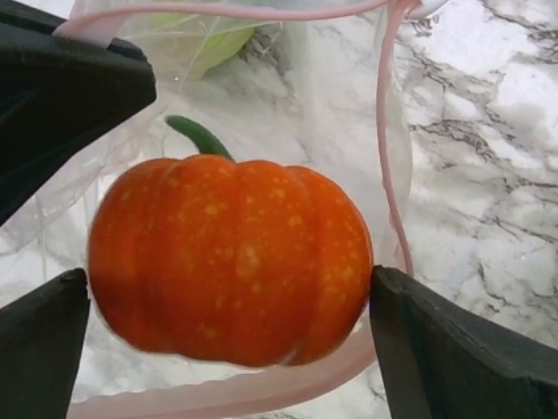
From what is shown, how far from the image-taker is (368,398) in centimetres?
32.0

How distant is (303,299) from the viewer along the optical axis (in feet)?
0.39

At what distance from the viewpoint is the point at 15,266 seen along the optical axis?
0.41m

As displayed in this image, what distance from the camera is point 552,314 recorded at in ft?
0.96

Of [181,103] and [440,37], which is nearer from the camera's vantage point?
[440,37]

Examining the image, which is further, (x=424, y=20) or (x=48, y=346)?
(x=424, y=20)

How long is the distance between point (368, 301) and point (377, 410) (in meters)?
0.20

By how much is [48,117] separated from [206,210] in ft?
0.14

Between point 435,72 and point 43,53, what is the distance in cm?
25.9

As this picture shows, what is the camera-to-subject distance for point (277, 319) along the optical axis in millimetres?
117

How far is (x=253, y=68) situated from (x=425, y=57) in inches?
4.38

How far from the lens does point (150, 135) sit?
375mm

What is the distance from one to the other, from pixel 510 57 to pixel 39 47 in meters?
0.27

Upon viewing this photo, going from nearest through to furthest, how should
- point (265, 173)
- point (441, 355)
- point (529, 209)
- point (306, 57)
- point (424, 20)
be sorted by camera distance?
point (441, 355) < point (265, 173) < point (529, 209) < point (424, 20) < point (306, 57)

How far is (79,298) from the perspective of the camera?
13.6cm

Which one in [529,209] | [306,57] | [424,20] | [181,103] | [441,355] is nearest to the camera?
[441,355]

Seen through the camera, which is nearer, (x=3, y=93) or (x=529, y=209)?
(x=3, y=93)

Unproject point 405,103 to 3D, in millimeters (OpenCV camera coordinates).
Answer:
(77, -64, 320)

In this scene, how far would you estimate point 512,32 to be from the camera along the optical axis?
0.30 meters

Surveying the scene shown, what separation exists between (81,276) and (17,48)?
2.57 inches

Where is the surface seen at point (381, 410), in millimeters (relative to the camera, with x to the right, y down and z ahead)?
(62, 122, 317)

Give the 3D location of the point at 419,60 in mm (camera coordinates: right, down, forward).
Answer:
(84, -90, 319)

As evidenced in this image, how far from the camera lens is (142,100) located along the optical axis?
13.8cm
